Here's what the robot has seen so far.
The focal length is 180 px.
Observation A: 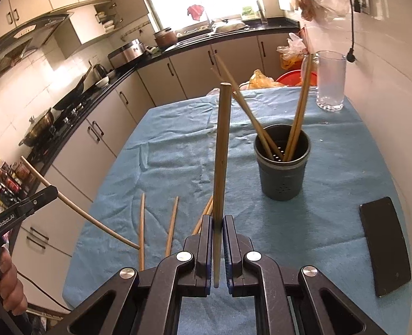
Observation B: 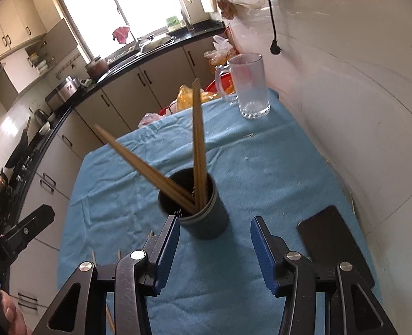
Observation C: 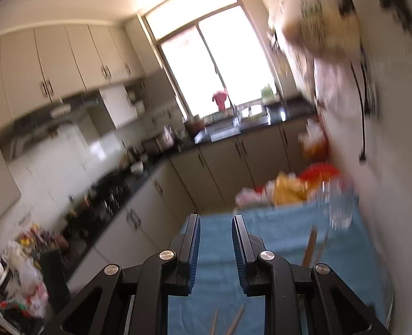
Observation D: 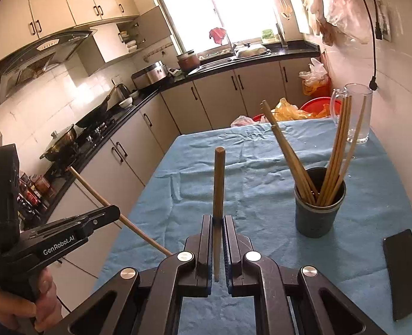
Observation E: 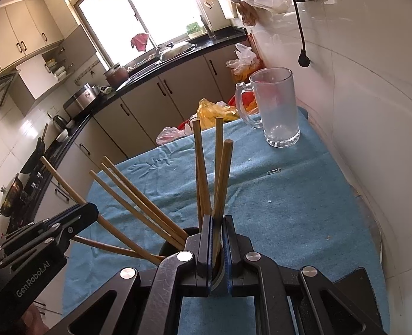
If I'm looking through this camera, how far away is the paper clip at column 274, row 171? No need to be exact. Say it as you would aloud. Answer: thirty-three centimetres
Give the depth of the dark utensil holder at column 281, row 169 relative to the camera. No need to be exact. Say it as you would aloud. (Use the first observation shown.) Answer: twenty-two centimetres
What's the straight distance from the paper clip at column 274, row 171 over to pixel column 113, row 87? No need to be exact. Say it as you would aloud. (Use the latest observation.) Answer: one hundred eighty centimetres
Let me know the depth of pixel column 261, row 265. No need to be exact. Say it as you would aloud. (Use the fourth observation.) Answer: seven centimetres
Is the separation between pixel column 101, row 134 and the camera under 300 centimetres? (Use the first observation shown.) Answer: yes
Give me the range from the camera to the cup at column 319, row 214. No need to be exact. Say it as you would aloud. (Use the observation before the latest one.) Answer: twenty-one centimetres
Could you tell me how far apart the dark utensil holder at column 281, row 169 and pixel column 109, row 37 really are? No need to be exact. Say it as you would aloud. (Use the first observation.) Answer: two hundred forty-five centimetres
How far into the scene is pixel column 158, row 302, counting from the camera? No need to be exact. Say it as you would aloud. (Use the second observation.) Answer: twenty-four centimetres
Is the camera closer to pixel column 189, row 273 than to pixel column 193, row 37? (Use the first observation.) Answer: yes
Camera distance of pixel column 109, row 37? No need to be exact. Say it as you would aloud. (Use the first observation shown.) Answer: one hundred fifty-seven centimetres
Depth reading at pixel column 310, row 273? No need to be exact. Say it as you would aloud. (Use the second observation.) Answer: six centimetres
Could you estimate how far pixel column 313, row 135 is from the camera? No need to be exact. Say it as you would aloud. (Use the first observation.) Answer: thirty-five centimetres
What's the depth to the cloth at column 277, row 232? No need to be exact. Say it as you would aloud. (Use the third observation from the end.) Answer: fifty-five centimetres
